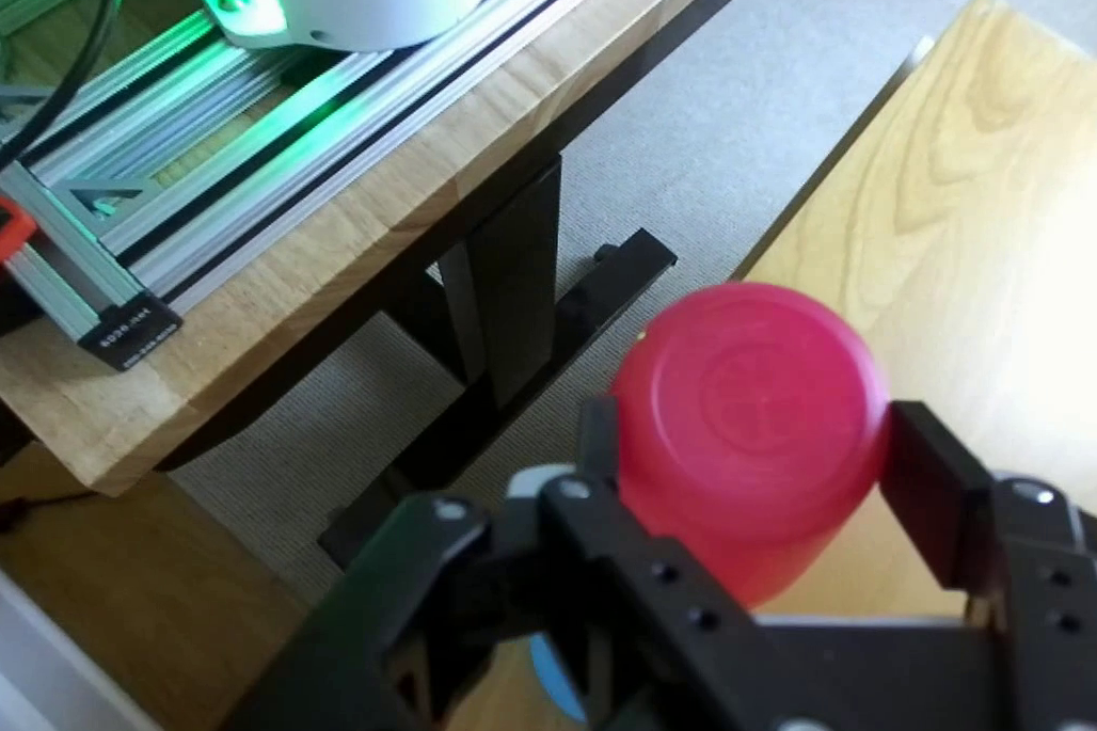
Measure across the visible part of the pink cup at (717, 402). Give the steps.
Actual span ≈ 5.5 cm
Opposite edges: (639, 339), (854, 511)
Span in the image = √((854 − 639)² + (511 − 339)²) = 275 px
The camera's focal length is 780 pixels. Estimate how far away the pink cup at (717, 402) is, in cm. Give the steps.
Depth = focal length × actual span / span in the image = 780 × 5.5 / 275 = 15.6 cm
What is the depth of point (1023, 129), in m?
0.45
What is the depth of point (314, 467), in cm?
112.5
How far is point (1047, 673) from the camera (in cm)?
7.7
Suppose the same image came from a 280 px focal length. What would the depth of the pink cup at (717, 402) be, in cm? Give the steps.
Depth = focal length × actual span / span in the image = 280 × 5.5 / 275 = 5.6 cm
